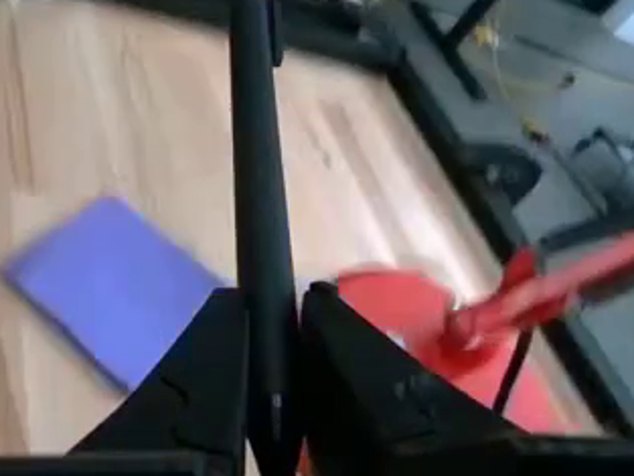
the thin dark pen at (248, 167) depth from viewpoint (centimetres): 12.0
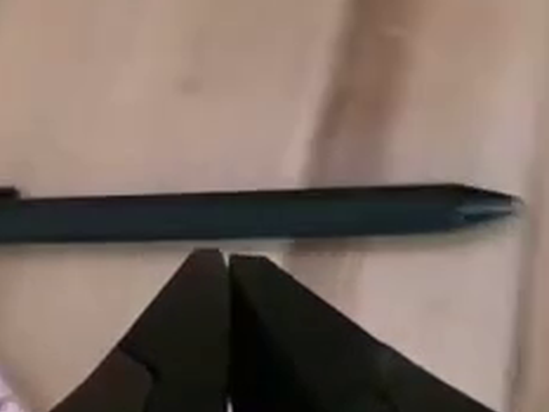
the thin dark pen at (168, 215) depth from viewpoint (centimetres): 15.9
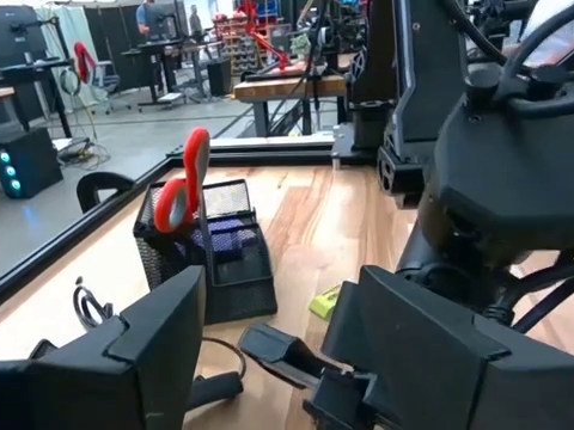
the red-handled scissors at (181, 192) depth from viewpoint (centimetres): 26.5
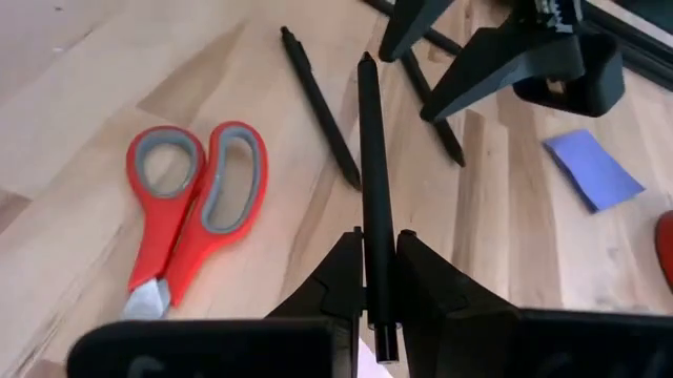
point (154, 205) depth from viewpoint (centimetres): 16.7
